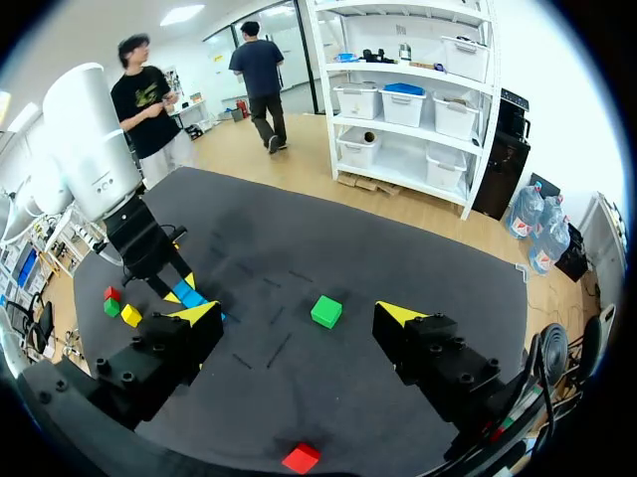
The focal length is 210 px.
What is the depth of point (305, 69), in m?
2.569
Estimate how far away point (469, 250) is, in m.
0.301
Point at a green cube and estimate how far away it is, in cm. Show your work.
Location: (326, 311)
Edge pixels: (314, 305), (339, 319)
Apparent size = sqrt((339 - 314)^2 + (319 - 305)^2) = 29 px
Real size ≈ 3.7 cm
Distance = focal length * real size / apparent size = 210 * 3.7 / 29 = 26.8 cm
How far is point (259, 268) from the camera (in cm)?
35.4
